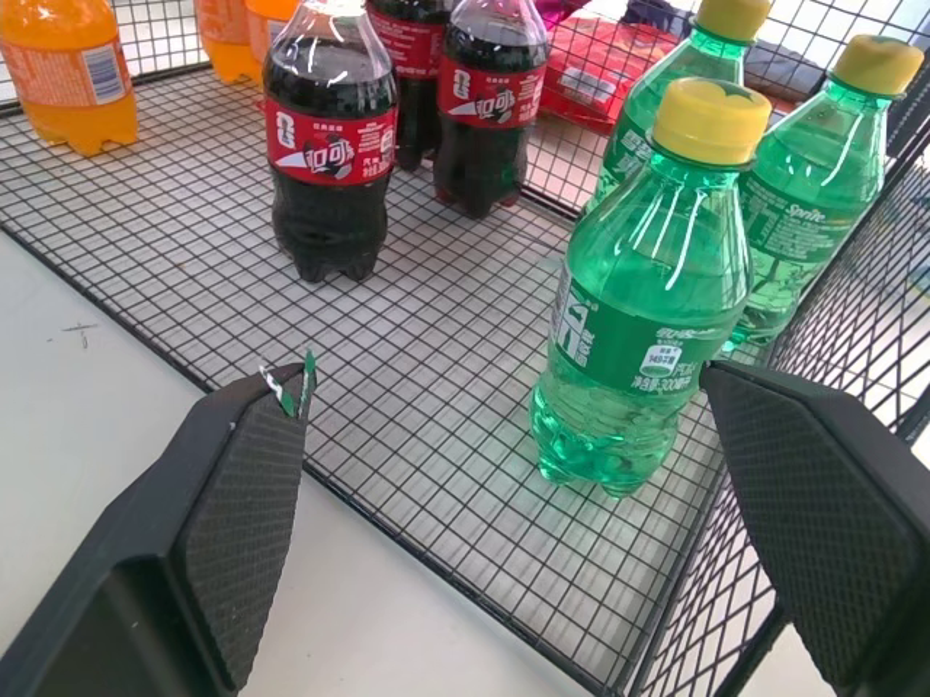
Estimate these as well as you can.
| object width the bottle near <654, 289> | 57 mm |
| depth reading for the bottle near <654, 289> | 175 mm |
